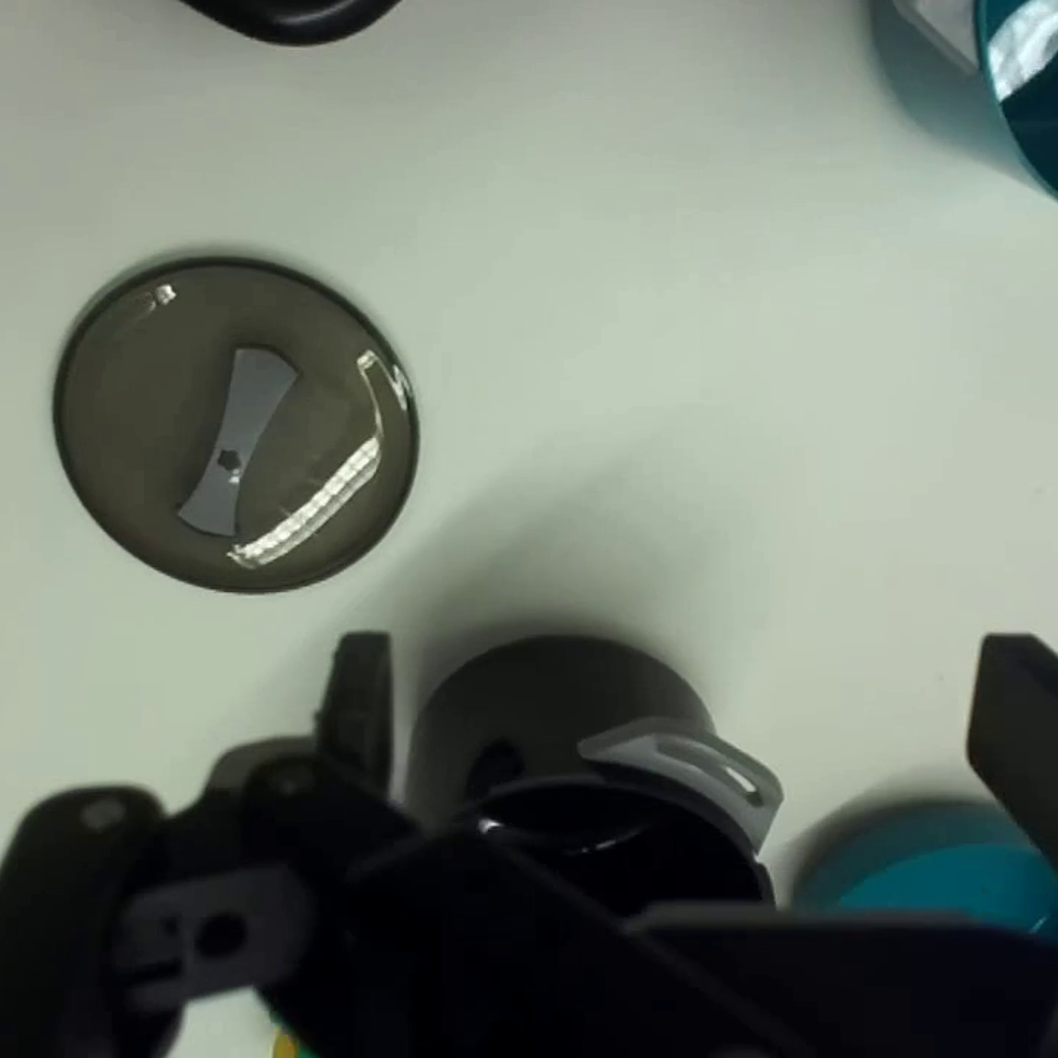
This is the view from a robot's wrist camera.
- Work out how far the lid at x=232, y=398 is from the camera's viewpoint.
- 331 millimeters
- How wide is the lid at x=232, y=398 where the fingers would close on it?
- 112 millimeters
